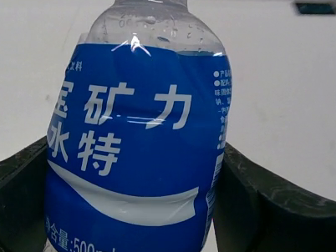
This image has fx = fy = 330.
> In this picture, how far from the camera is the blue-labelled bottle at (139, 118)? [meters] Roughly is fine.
Around 0.09 m.
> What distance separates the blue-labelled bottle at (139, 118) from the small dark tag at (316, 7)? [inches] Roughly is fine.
Around 27 in.
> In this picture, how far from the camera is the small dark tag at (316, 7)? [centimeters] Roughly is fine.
Around 66 cm.
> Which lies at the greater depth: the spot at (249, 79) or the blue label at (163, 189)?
The spot at (249, 79).
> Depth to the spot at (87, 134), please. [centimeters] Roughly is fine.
Around 9 cm.
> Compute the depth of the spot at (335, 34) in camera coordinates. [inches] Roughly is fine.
Around 26 in.
